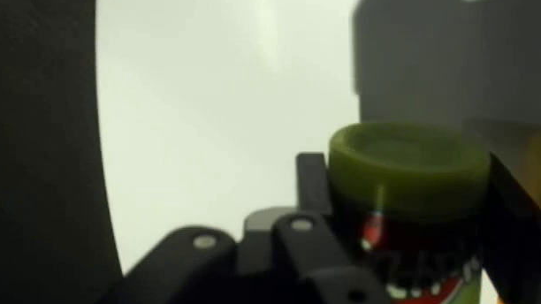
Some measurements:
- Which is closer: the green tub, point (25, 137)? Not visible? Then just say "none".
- the green tub
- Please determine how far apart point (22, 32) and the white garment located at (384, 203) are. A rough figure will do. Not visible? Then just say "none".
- none
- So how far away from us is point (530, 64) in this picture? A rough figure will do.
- 7 in
